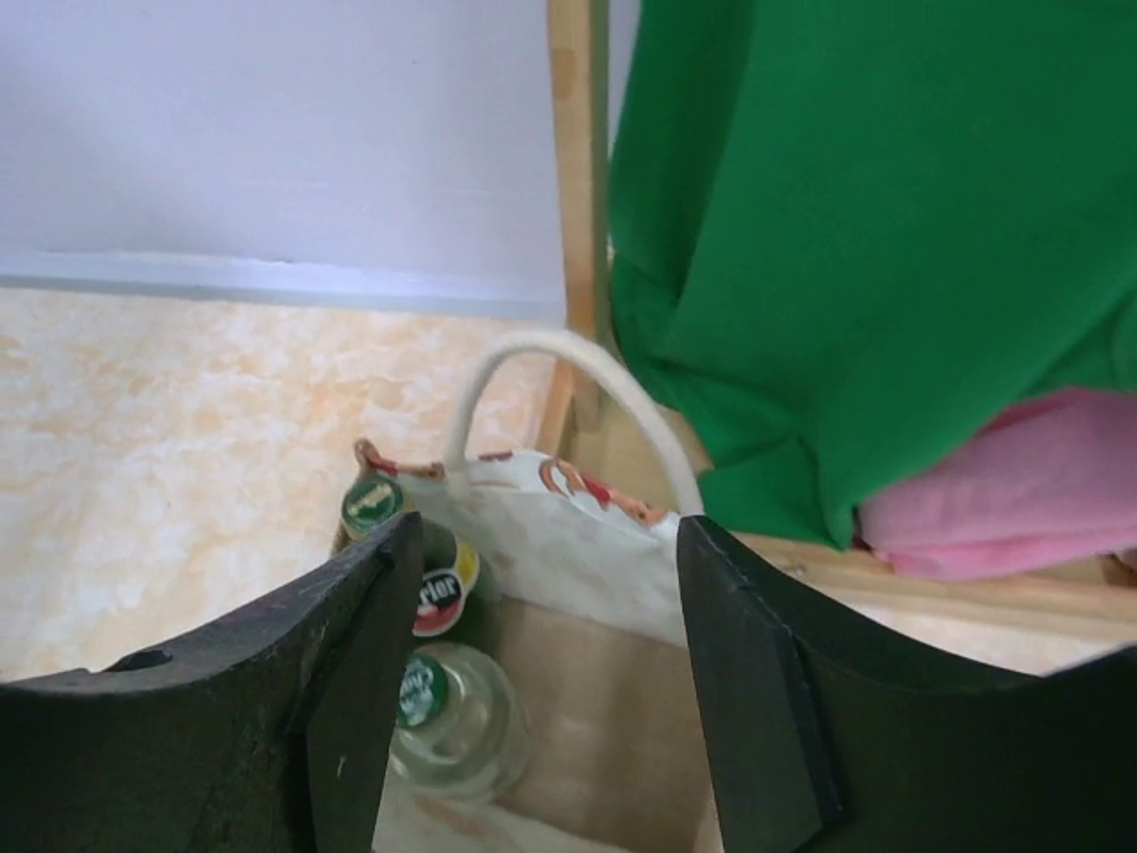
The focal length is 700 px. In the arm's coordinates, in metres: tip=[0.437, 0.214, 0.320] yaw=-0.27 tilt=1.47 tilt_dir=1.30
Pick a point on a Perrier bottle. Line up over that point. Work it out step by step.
Perrier bottle: pixel (459, 594)
Where the gripper would land: (583, 761)
Error right in the image ≈ -0.055 m
Error up in the image ≈ 0.055 m
Image right, in the arm's axes = (cos(yaw), sin(yaw)) = (cos(-0.27), sin(-0.27)) = (0.964, -0.267)
Image up, in the arm's axes = (-sin(yaw), cos(yaw)) = (0.267, 0.964)
Move = error right × image right + error up × image up = -0.055 × (0.964, -0.267) + 0.055 × (0.267, 0.964) = (-0.038, 0.068) m
Target = tip + move = (0.437, 0.214) + (-0.038, 0.068) = (0.399, 0.282) m
Length of the move = √((-0.038)² + 0.068²) = 0.078 m
Lined up before the move (within 0.02 m)? 0.078 ≥ 0.02, so no
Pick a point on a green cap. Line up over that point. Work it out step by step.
Green cap: pixel (423, 692)
Where the gripper would land: (583, 761)
Error right in the image ≈ -0.055 m
Error up in the image ≈ -0.002 m
Image right, in the arm's axes = (cos(yaw), sin(yaw)) = (cos(-0.27), sin(-0.27)) = (0.964, -0.267)
Image up, in the arm's axes = (-sin(yaw), cos(yaw)) = (0.267, 0.964)
Move = error right × image right + error up × image up = -0.055 × (0.964, -0.267) + (-0.002) × (0.267, 0.964) = (-0.054, 0.013) m
Target = tip + move = (0.437, 0.214) + (-0.054, 0.013) = (0.383, 0.227) m
Length of the move = √((-0.054)² + 0.013²) = 0.056 m
Lined up before the move (within 0.02 m)? 0.056 ≥ 0.02, so no
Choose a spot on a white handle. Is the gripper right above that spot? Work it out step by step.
White handle: pixel (581, 354)
Where the gripper would land: (583, 761)
Error right in the image ≈ 0.007 m
Error up in the image ≈ 0.083 m
Image right, in the arm's axes = (cos(yaw), sin(yaw)) = (cos(-0.27), sin(-0.27)) = (0.964, -0.267)
Image up, in the arm's axes = (-sin(yaw), cos(yaw)) = (0.267, 0.964)
Move = error right × image right + error up × image up = 0.007 × (0.964, -0.267) + 0.083 × (0.267, 0.964) = (0.029, 0.078) m
Target = tip + move = (0.437, 0.214) + (0.029, 0.078) = (0.466, 0.292) m
Length of the move = √(0.029² + 0.078²) = 0.083 m
Lined up (within 0.02 m)? 0.083 ≥ 0.02, so no
